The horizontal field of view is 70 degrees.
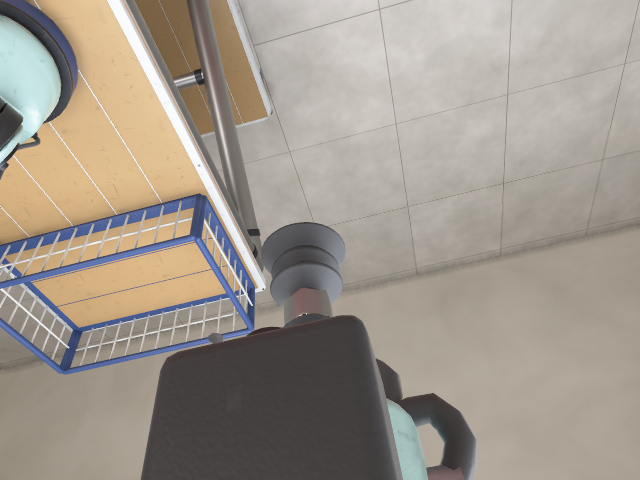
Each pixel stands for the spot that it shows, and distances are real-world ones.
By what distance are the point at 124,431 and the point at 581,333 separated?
220.9cm

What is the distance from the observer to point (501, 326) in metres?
2.170

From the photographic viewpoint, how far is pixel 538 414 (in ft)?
6.094

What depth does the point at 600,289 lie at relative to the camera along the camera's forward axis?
7.156ft

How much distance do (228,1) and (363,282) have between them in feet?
5.155

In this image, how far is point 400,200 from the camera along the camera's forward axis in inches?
84.20

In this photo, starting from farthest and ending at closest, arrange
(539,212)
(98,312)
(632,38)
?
(539,212), (632,38), (98,312)

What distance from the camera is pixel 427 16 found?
158.5cm

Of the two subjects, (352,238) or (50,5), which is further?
(352,238)

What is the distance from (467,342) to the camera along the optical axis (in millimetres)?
2154

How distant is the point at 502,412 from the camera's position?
6.221ft

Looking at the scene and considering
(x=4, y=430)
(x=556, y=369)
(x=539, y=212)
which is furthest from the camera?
(x=4, y=430)

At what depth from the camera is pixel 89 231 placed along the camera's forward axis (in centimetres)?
82.0

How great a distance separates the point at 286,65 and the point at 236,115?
26.1cm

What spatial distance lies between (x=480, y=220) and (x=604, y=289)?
0.654m

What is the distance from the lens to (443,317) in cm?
227.9

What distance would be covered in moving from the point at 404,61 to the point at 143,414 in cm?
204.1

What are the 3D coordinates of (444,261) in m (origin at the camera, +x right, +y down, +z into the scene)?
(0.668, 0.115, 2.457)

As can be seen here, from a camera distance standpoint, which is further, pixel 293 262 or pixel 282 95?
pixel 282 95

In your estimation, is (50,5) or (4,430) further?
(4,430)

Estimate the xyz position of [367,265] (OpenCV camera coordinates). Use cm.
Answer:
(25.1, 13.5, 242.3)

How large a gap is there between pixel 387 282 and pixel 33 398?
2.066 meters

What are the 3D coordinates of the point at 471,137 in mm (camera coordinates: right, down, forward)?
(641, -434, 1937)
